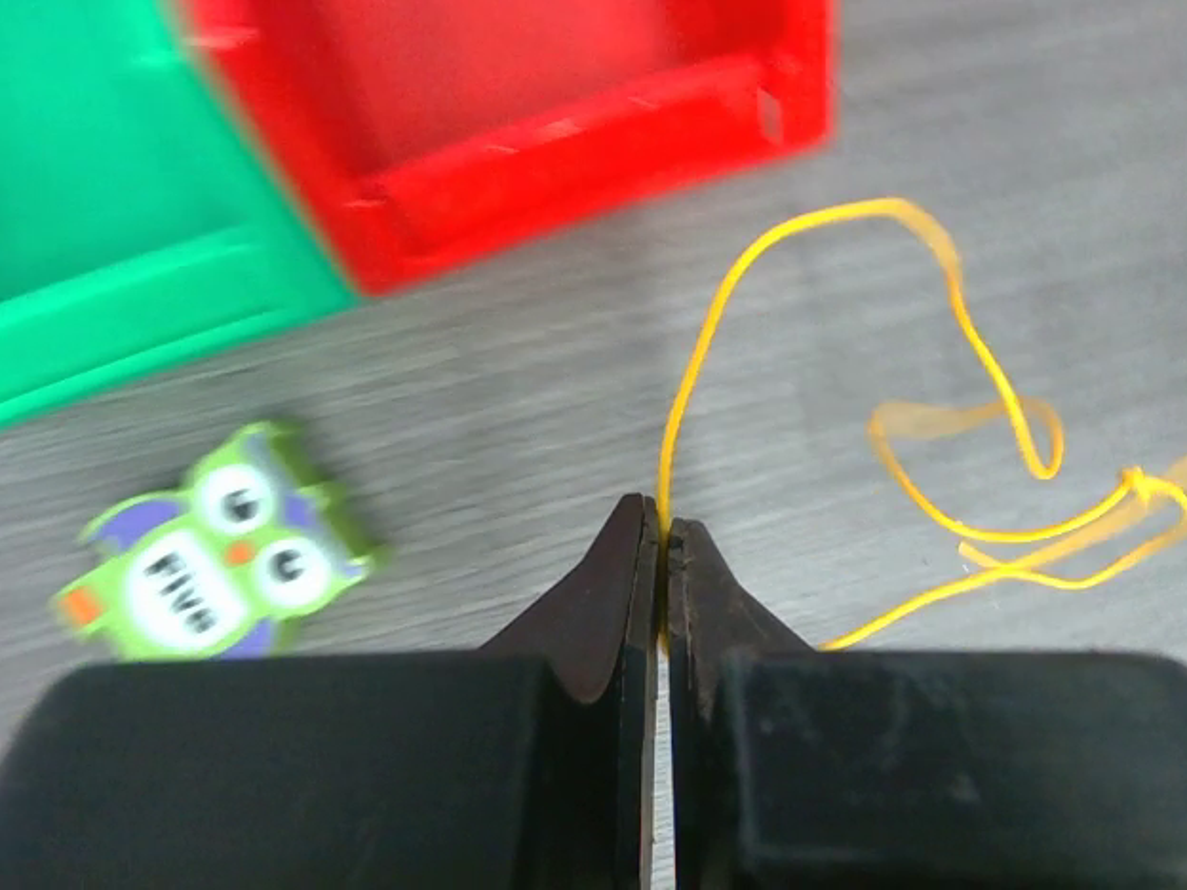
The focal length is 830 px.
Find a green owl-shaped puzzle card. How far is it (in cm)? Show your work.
Location: (234, 552)
Edges: (104, 638), (335, 487)
Span in pixels = √((335 - 104)² + (638 - 487)²) = 276 px
True span ≈ 6.7 cm
Depth = focal length · true span / span in pixels = 830 · 6.7 / 276 = 20.1 cm
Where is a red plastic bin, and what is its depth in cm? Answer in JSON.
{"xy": [476, 109], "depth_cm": 22.1}
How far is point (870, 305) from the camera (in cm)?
23.2
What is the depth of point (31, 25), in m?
0.21
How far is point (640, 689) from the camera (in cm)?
7.4
